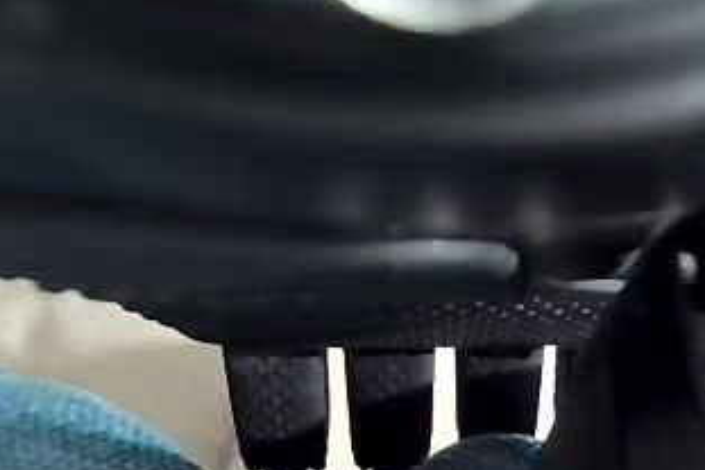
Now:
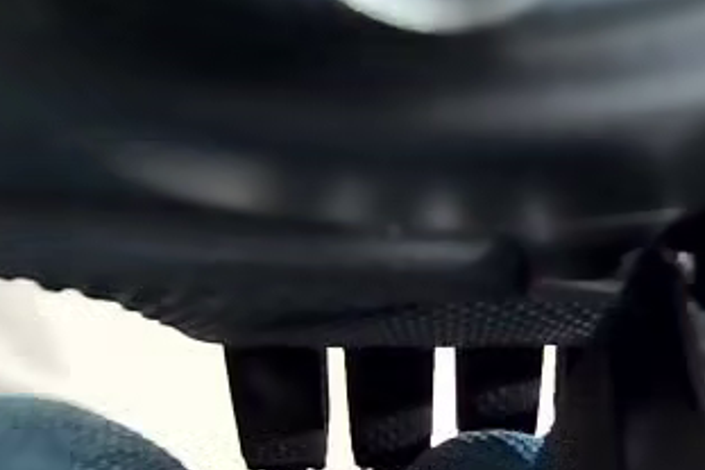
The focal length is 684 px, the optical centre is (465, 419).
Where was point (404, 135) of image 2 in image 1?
on the gripper
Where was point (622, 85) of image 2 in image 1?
moved
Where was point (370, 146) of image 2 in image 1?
on the gripper
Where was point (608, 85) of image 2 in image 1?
moved
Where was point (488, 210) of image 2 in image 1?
on the gripper
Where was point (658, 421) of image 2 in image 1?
on the gripper
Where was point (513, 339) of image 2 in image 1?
on the gripper
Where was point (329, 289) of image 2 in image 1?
on the gripper
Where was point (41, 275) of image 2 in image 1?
on the gripper
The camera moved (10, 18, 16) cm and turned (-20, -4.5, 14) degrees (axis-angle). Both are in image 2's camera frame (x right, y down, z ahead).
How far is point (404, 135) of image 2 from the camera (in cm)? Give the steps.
Same point in image 1: it moves with the camera, so can't triangulate
Depth ≈ 5.7 cm
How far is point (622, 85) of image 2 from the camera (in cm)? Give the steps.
Same point in image 1: it moved, so can't triangulate
Depth ≈ 5.3 cm
